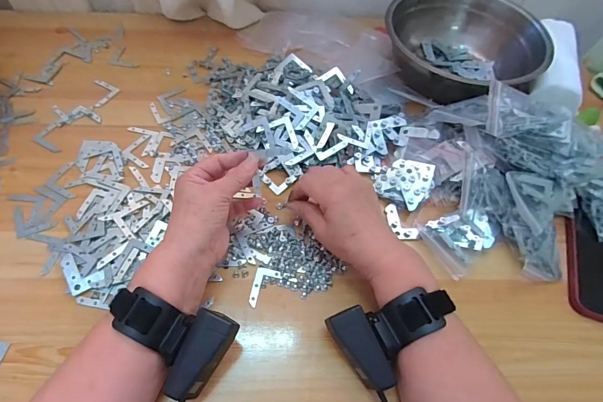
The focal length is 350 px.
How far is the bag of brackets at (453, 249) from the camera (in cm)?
36.9
